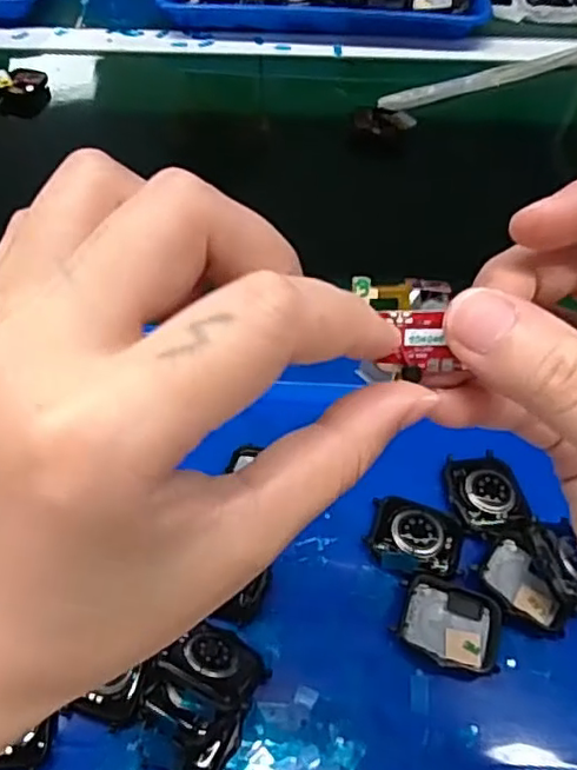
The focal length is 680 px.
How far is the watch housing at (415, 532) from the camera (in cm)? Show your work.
Edges: (370, 528), (460, 549)
Physical span ≈ 4.6 cm
Span in pixels = √((460 - 370)² + (549 - 528)²) = 92 px
Distance = focal length × physical span / span in pixels = 680 × 4.6 / 92 = 34.0 cm
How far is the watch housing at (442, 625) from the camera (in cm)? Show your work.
Edges: (400, 614), (499, 636)
Physical span ≈ 4.7 cm
Span in pixels = √((499 - 400)² + (636 - 614)²) = 101 px
Distance = focal length × physical span / span in pixels = 680 × 4.7 / 101 = 31.6 cm
